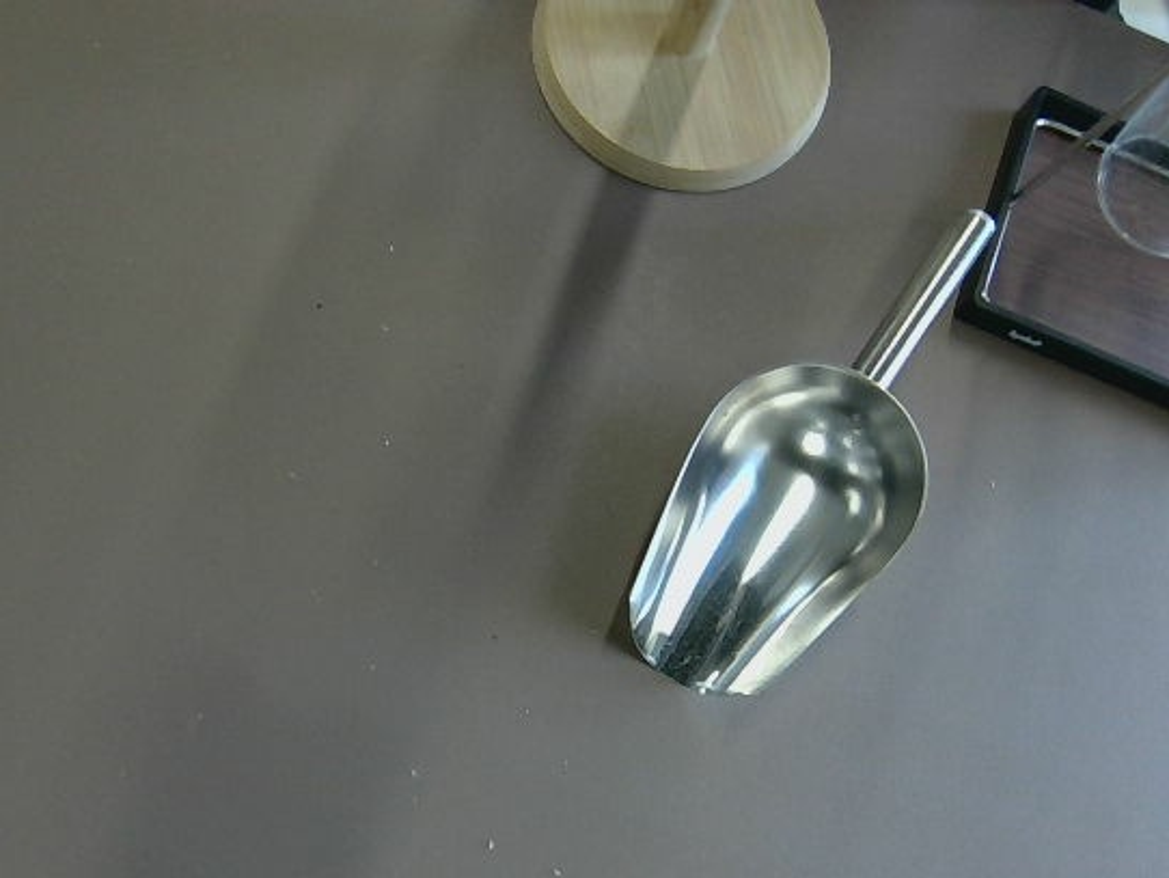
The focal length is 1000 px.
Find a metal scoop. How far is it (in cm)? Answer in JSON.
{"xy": [801, 486], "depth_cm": 43.2}
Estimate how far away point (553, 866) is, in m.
0.406
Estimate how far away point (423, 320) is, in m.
0.454
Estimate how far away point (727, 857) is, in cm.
41.5
